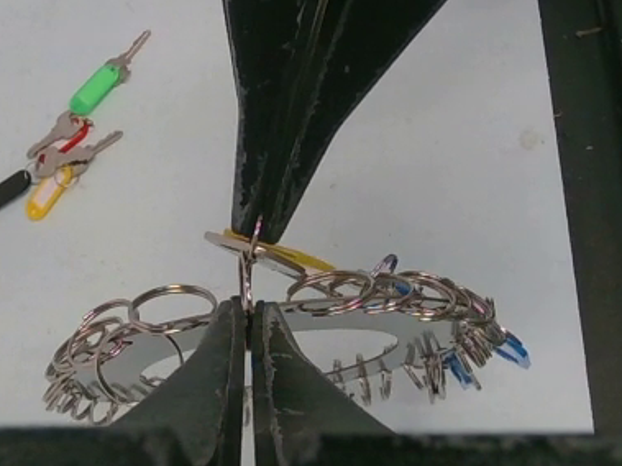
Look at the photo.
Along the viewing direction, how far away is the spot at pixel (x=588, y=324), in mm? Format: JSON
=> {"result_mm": 355}
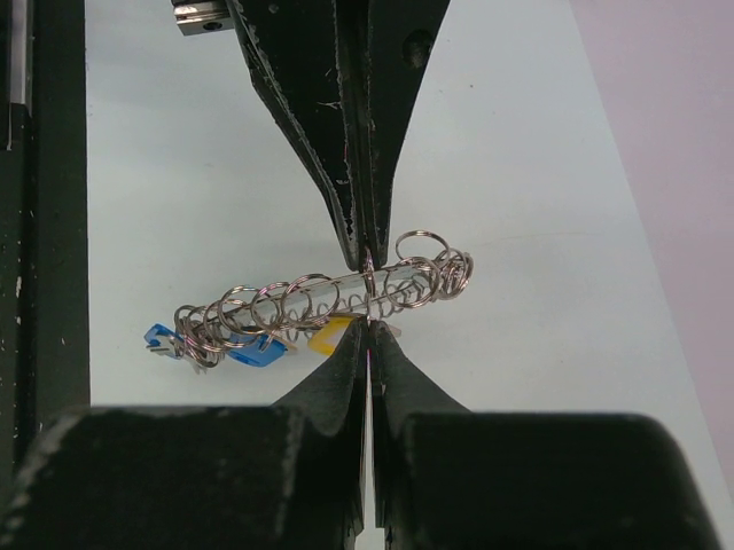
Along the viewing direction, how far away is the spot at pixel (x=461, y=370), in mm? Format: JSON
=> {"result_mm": 454}
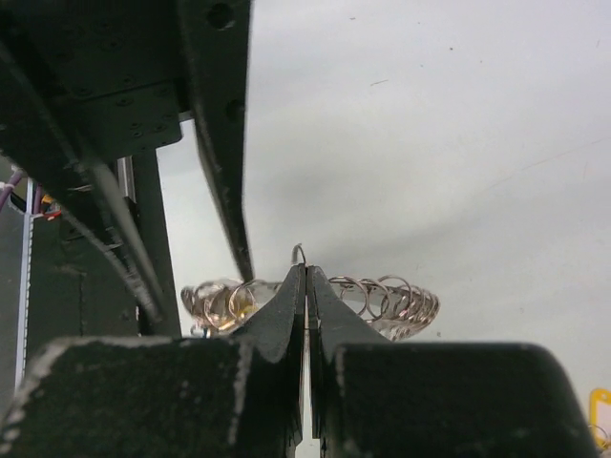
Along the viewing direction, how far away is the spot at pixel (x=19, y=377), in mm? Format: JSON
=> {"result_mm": 371}
